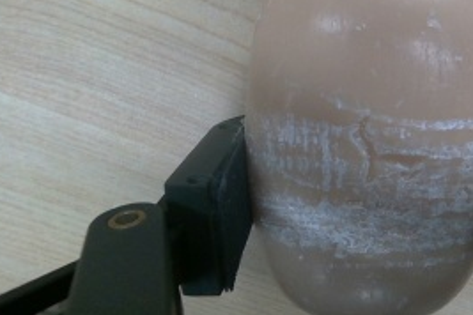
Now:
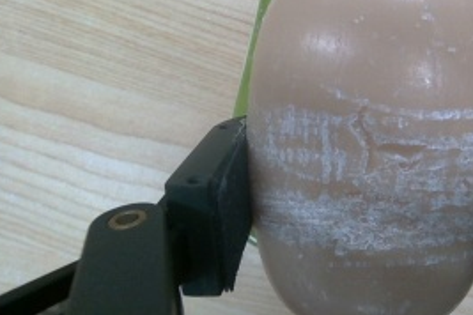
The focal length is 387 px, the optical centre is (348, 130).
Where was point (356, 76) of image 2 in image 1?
moved
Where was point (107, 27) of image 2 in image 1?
out of view
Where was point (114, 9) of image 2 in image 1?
out of view
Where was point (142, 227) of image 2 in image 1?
on the gripper
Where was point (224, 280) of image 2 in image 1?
on the gripper
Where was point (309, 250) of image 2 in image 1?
moved
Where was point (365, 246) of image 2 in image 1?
moved
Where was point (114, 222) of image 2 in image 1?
on the gripper
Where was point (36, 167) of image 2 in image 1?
out of view
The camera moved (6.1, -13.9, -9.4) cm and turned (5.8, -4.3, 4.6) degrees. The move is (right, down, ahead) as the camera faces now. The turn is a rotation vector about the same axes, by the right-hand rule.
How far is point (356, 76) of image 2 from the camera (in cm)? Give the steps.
In image 1: it moved, so can't triangulate
Depth ≈ 6.6 cm
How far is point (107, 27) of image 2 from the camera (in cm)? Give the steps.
In image 1: out of view, so can't triangulate
Depth ≈ 14.6 cm
